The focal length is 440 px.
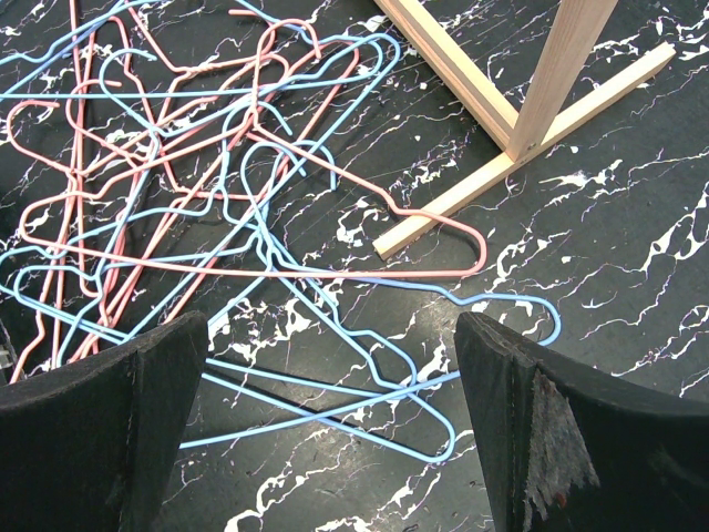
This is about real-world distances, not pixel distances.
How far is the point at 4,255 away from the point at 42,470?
1.509ft

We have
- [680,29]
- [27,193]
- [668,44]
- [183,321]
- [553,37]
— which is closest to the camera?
[183,321]

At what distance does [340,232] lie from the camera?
0.368 meters

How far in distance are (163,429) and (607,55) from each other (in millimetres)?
417

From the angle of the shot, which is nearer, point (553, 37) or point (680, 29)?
point (553, 37)

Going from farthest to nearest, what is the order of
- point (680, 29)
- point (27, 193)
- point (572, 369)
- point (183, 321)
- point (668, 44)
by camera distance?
1. point (27, 193)
2. point (680, 29)
3. point (668, 44)
4. point (183, 321)
5. point (572, 369)

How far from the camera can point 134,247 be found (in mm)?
399

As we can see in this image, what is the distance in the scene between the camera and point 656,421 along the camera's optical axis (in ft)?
0.183

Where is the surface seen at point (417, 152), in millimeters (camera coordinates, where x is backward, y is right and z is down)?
(-369, 52, -100)

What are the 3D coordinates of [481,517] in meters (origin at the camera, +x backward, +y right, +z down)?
(-0.314, 0.092, 0.179)

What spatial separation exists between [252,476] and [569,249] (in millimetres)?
307

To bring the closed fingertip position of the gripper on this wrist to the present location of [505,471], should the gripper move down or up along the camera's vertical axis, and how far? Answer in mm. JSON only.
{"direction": "down", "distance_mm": 32}

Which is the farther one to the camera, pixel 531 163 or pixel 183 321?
pixel 531 163

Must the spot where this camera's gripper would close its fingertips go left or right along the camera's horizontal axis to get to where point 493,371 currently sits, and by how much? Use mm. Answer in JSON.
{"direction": "right", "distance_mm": 44}

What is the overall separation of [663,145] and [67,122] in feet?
1.784

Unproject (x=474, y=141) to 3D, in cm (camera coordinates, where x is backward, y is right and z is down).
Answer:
(-36.3, 10.0, -10.7)

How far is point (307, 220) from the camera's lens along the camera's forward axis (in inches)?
14.76

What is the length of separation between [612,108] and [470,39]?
0.433 feet

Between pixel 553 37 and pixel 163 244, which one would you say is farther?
pixel 163 244

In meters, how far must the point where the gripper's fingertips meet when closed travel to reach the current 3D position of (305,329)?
0.215

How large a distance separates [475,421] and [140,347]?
0.095 metres

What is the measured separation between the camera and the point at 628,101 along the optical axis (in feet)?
1.140

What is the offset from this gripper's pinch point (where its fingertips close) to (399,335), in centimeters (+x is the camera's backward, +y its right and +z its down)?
(-19.6, 4.3, 3.5)

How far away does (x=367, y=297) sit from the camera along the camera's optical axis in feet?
1.165

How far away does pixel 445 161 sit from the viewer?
14.32 inches

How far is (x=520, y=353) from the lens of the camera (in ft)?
0.337

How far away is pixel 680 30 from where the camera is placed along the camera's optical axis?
0.350 m
